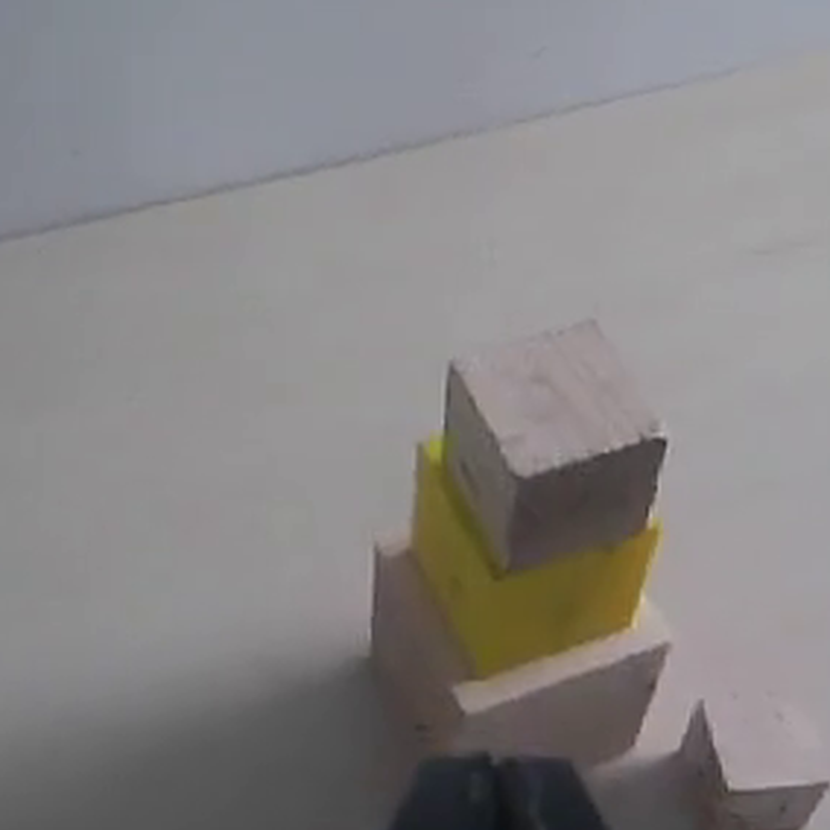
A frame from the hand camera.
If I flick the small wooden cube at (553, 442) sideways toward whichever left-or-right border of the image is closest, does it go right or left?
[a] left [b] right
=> [b]
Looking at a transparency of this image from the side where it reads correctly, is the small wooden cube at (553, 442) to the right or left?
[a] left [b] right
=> [b]
